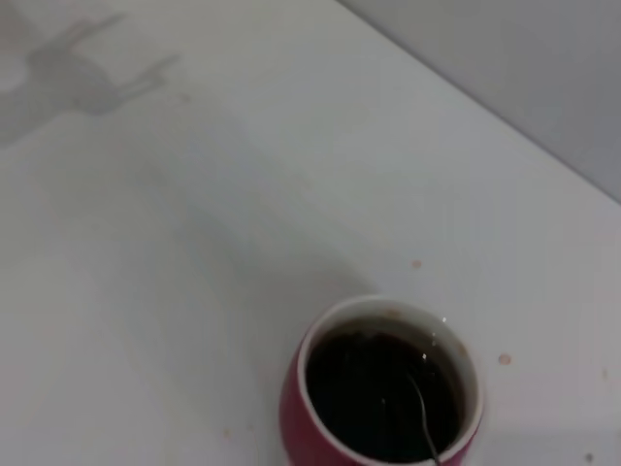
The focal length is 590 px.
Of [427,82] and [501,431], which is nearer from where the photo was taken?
[501,431]

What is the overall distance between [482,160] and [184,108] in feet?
0.722

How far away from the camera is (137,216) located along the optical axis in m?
0.379

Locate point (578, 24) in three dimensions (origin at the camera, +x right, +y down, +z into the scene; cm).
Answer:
(15.2, -12.2, 34.5)

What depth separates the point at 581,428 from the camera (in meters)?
0.328

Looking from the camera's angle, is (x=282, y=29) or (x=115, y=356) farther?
(x=282, y=29)

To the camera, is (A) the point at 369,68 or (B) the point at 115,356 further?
(A) the point at 369,68

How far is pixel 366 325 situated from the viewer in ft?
0.946

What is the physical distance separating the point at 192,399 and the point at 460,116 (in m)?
0.282

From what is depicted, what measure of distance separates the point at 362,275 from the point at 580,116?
0.586 ft

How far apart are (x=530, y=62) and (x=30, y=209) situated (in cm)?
33.7

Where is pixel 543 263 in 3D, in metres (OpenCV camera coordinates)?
(0.147, 0.019, 0.383)

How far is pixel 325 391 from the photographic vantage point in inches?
12.01

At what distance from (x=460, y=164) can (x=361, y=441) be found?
215 millimetres

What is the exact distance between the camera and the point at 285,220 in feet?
1.265

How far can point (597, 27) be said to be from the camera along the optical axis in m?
0.338

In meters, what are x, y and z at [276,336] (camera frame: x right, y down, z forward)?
(-0.024, 0.059, 0.342)

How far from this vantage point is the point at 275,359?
334mm

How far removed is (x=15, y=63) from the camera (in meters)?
0.443

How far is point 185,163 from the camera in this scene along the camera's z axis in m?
0.405

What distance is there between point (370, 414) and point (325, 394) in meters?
0.025
